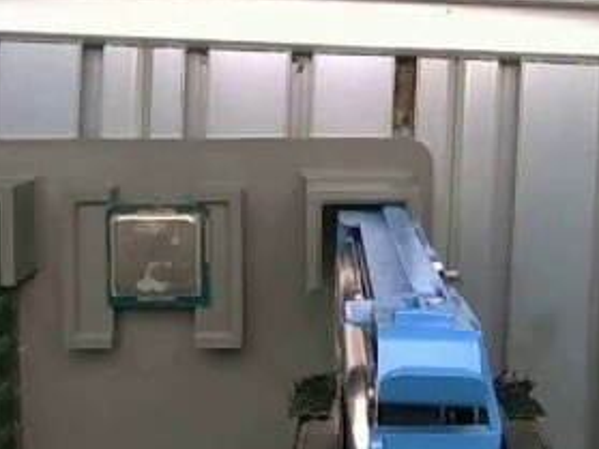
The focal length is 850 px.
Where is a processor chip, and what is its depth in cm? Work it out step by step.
Position in the image: (155, 241)
Endpoints: (156, 209), (156, 303)
Size in pixels = 303 - 209 = 94 px
True size ≈ 3.4 cm
Depth = focal length × true size / size in pixels = 850 × 3.4 / 94 = 30.7 cm
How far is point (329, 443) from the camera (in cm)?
12.9
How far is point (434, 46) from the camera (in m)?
0.33
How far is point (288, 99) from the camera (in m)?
0.33
